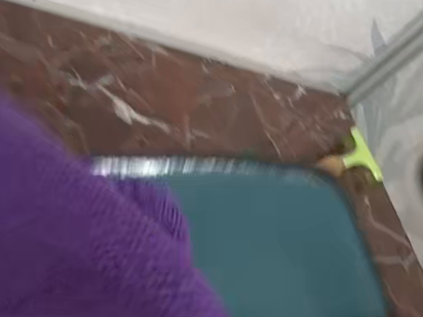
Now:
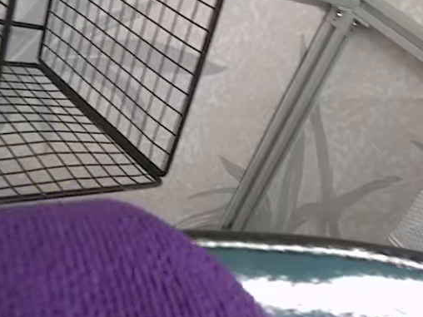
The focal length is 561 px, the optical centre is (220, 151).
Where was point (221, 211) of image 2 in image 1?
[345, 76]
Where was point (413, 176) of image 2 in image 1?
out of view
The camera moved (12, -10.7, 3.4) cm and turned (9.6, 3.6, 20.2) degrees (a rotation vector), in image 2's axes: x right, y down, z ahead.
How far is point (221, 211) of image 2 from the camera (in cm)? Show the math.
Match in image 1: (345, 76)
Lens distortion: small, but non-square pixels can throw off triangulation
Depth ≈ 89.1 cm
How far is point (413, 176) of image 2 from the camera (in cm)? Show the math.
Match in image 1: out of view, so can't triangulate
Depth ≈ 71.6 cm
